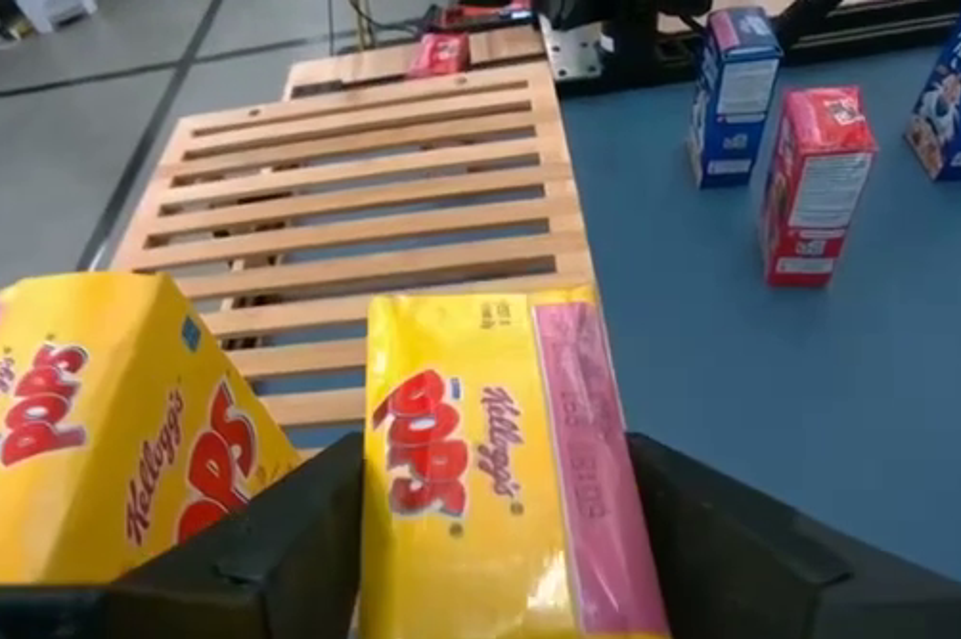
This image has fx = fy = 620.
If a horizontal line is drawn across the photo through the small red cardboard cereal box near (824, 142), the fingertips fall below it.
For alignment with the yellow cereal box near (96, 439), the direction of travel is left.
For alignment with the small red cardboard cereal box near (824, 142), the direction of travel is right.
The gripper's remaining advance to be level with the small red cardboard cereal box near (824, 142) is 295 mm.
